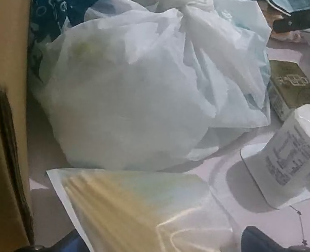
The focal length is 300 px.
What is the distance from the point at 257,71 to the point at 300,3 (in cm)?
28.2

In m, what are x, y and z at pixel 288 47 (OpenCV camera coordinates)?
(0.181, -0.112, 0.378)

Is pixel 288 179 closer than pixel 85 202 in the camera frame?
No

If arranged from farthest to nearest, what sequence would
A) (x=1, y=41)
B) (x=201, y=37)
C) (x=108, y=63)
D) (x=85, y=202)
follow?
(x=201, y=37)
(x=108, y=63)
(x=85, y=202)
(x=1, y=41)

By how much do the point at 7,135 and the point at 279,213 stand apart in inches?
7.84

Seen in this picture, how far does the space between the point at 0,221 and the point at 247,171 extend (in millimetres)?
183

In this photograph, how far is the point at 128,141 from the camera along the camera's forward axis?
169 millimetres

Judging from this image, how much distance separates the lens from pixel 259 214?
0.205 metres

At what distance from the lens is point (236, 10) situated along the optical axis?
0.222m

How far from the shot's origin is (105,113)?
0.528 ft

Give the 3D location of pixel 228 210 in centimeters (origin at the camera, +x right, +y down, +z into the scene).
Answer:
(5.2, 5.8, 20.1)

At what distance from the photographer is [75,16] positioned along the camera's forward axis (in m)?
0.169

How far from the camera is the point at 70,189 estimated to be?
13.7 cm

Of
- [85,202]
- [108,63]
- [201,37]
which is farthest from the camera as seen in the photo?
[201,37]

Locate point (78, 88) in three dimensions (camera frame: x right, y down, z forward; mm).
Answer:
(-42, -21, 160)

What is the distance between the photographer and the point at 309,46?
0.395 meters

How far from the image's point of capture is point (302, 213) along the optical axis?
21.3cm

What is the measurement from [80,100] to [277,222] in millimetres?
161

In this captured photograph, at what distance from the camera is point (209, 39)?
0.601ft

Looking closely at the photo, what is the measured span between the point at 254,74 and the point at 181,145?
3.09 inches

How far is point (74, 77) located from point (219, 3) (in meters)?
0.128

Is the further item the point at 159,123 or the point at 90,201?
the point at 159,123
